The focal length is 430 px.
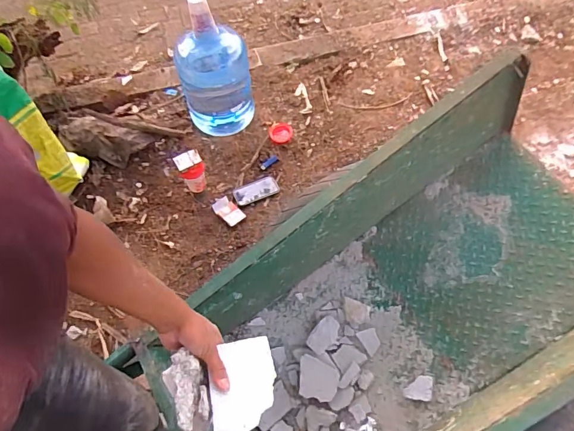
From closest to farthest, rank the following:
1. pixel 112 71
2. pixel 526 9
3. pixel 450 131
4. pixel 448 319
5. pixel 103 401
pixel 103 401 < pixel 450 131 < pixel 448 319 < pixel 526 9 < pixel 112 71

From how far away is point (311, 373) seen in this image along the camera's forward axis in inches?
44.42

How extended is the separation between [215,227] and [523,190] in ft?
3.259

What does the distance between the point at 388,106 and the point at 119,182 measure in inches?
45.24

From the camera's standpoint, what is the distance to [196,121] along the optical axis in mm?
1785

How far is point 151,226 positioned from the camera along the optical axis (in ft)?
5.268

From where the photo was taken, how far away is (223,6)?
2441mm

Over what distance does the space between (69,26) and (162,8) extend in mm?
513

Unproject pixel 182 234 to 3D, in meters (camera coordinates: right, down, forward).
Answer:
(-0.381, 0.070, 1.564)

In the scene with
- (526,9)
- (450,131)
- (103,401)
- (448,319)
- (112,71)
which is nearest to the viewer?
(103,401)

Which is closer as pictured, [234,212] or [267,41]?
[234,212]

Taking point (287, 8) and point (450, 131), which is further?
point (287, 8)

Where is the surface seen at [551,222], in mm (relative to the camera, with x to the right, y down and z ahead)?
(656, 18, 1063)

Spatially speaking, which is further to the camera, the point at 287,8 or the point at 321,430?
the point at 287,8

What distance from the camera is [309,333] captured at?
1192mm

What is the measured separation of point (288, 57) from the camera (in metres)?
2.004

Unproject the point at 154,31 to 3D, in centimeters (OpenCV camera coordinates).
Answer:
(-73.7, -101.9, 238.6)

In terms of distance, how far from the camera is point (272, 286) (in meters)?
1.127

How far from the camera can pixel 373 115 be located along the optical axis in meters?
1.802

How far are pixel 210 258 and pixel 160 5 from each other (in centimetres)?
175.2

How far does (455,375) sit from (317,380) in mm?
341

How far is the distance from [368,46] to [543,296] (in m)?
1.382

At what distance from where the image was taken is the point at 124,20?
2470mm
